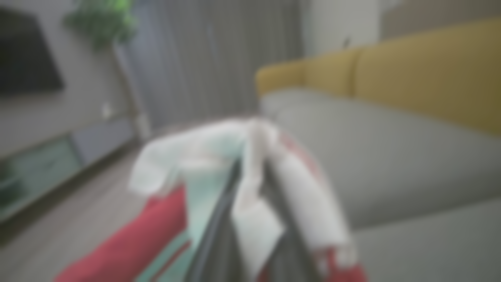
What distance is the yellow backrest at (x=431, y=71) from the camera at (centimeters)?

76

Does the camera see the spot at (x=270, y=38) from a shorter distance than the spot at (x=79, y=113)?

Nope

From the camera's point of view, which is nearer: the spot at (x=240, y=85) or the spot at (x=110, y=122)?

spot at (x=110, y=122)

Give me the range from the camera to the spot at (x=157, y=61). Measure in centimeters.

321

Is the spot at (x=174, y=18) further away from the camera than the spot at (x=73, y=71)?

Yep

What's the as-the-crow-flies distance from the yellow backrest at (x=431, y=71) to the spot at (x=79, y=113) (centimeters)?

298

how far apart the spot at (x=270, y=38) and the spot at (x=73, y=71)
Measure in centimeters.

275

